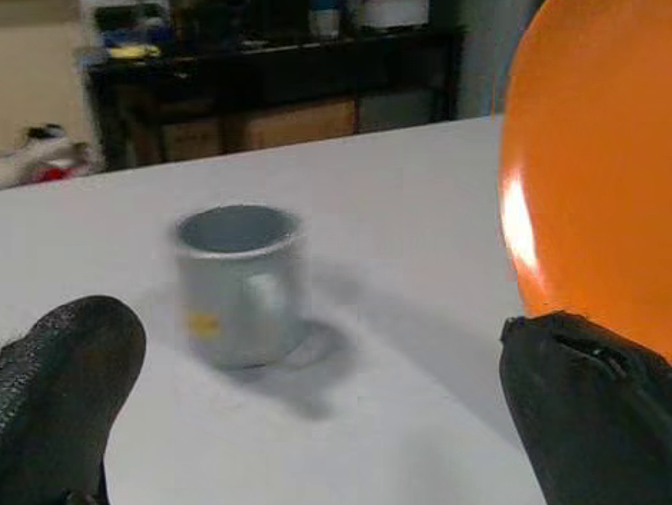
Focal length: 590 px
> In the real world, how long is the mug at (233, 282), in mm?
around 107 millimeters
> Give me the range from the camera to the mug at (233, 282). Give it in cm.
Estimated at 32.0 centimeters.
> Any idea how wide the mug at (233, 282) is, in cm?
Maybe 7.0 centimeters.
